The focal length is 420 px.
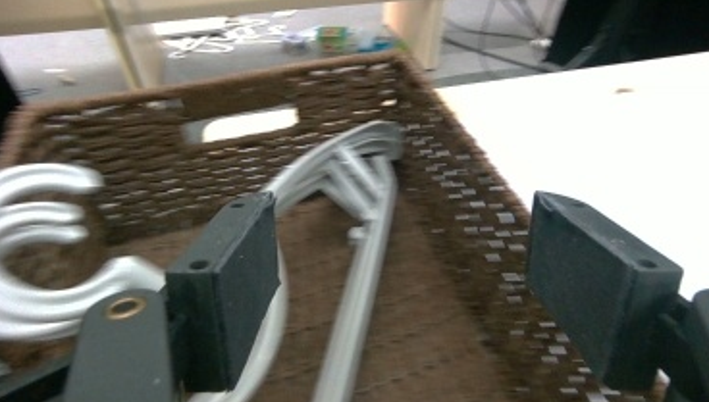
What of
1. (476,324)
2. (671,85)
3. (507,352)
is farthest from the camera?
(671,85)

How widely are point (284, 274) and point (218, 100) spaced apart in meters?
0.134

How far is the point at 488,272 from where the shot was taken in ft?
0.826

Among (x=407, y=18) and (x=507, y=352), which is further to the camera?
(x=407, y=18)

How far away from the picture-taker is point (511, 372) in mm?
250

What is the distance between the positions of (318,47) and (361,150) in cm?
184.3

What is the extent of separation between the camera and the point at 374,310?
29.4 cm

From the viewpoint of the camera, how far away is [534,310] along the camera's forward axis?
0.698 feet

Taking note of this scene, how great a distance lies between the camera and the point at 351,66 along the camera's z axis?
316 millimetres

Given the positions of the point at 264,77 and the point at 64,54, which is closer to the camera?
the point at 264,77

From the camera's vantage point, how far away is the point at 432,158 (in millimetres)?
296

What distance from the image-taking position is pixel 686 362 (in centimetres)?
5.9

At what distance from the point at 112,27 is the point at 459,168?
5.184 feet

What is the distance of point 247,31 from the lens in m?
2.162

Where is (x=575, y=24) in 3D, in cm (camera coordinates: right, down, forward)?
(78.7, -63.2, 143.6)

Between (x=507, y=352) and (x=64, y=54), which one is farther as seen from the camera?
(x=64, y=54)

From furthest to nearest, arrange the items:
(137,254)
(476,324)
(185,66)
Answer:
(185,66), (137,254), (476,324)

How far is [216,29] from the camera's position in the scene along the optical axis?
2183 millimetres

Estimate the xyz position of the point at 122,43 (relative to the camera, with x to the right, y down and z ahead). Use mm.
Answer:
(-816, -556, 1475)

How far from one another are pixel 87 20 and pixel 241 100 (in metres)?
1.459

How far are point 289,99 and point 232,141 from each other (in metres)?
0.056

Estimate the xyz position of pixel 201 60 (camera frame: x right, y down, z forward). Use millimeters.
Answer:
(-713, -657, 1952)

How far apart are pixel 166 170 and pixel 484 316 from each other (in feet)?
0.830
